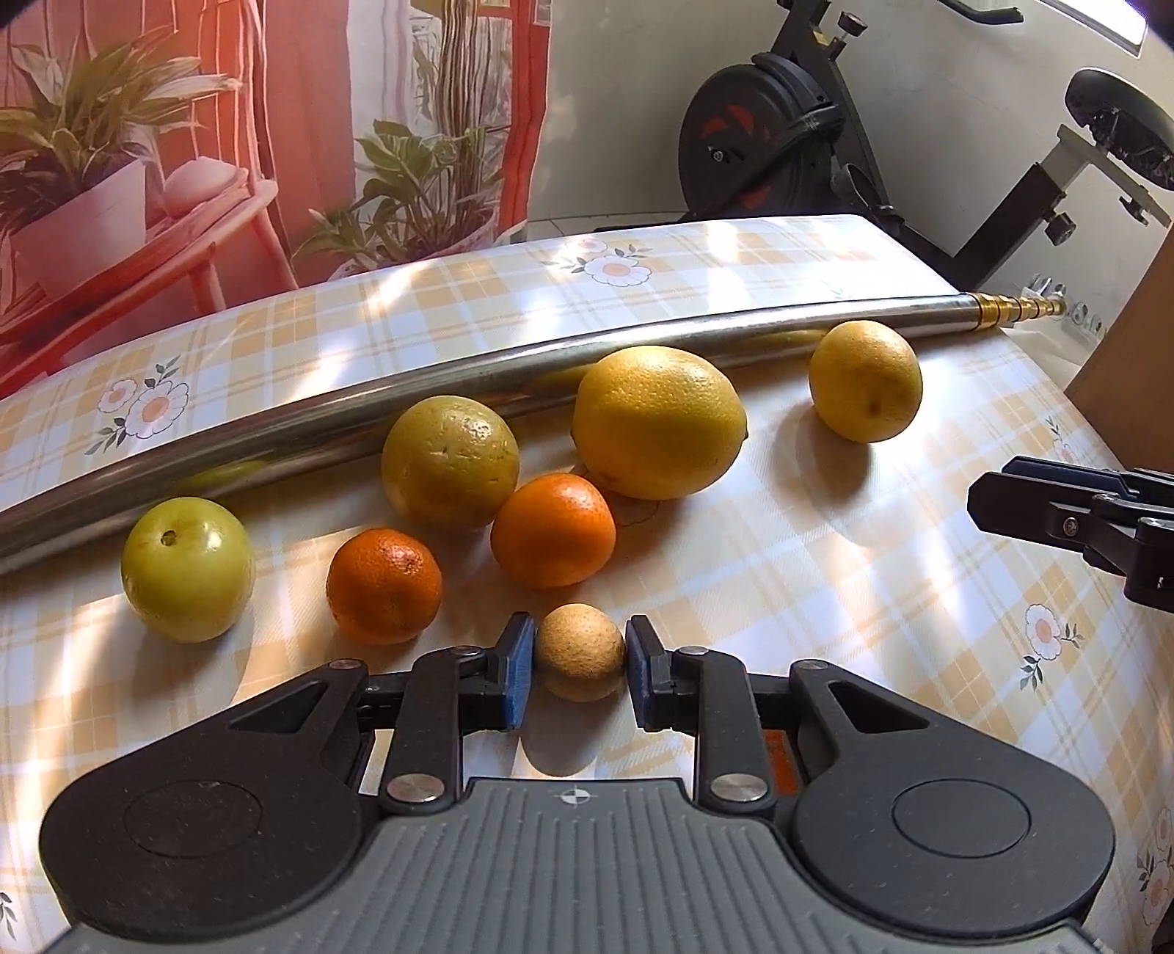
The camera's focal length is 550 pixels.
Checking: how far is the checked tablecloth at (844, 573) from my camera right now, in mm? Roughly is fine. Tell me briefly.
Its depth is about 196 mm.
the yellow-green citrus at (450, 461) how wide
Answer in mm. Roughly is fine. Tell me briefly.
About 44 mm.
Which one is closer up, the exercise bike at (793, 133) or the green fruit at (188, 569)? Tell me briefly.
Going with the green fruit.
The printed curtain at (221, 147) or the yellow orange at (866, 380), farther from camera? Tell me briefly.
The printed curtain is further away.
If you stretched a string from the printed curtain at (221, 147) straight to the large lemon at (659, 423), how long would it be, in mm? Roughly is fine. Tell me briefly.
roughly 518 mm
Depth to the yellow-green citrus at (450, 461), please. Answer in mm. Roughly is fine. Tell me briefly.
Somewhere near 160 mm.
